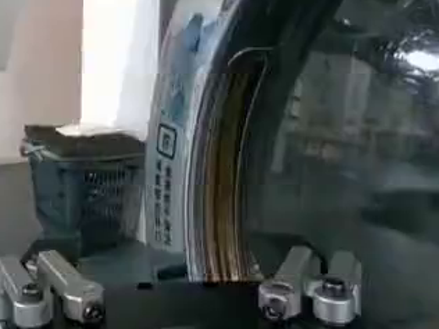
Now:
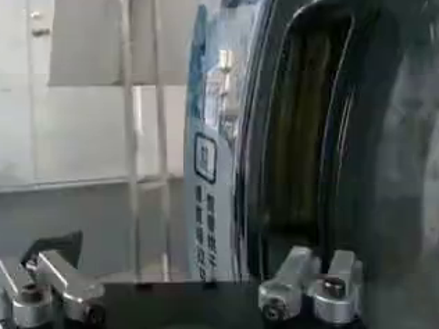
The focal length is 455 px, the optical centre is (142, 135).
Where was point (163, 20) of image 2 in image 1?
out of view
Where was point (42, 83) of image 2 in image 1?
out of view
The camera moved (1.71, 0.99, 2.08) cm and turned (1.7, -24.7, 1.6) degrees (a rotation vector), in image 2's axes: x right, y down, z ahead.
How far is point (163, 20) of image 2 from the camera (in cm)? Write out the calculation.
In image 1: out of view, so can't triangulate
Depth by eye ≈ 144.2 cm
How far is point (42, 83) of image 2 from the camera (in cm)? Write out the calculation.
In image 1: out of view, so can't triangulate
Depth by eye ≈ 306.0 cm
